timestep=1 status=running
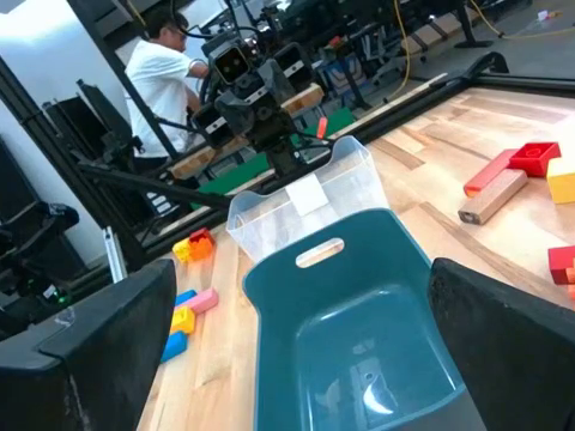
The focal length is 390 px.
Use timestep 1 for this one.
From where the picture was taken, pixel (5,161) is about 361.8 centimeters away.
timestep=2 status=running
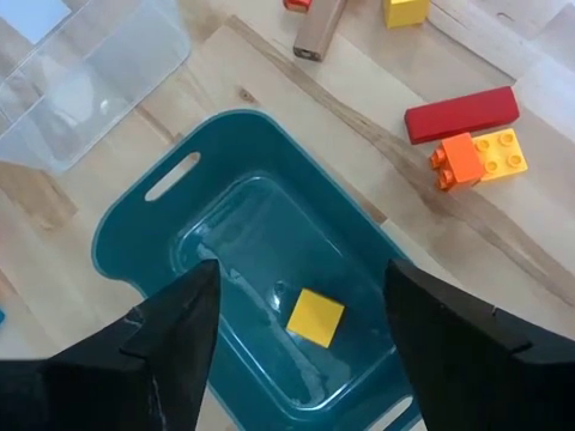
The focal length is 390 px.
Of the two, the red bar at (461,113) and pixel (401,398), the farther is the red bar at (461,113).
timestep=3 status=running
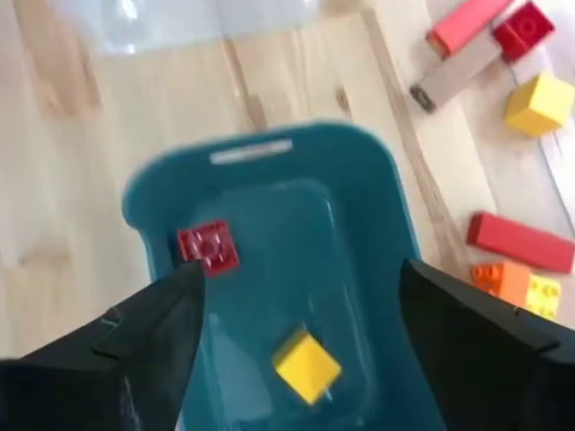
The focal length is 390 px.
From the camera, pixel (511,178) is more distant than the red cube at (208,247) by 5.4 centimeters.
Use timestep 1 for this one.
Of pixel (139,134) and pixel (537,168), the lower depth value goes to pixel (537,168).
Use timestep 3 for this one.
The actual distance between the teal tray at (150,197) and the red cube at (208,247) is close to 5.8 centimeters.
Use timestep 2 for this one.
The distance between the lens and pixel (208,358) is 9.0 centimeters.
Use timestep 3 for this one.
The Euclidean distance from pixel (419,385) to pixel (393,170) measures 12.6 centimeters.
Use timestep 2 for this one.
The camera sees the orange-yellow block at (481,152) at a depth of 27.5 centimeters.
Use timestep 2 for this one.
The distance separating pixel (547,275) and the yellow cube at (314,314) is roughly 16.7 centimeters.
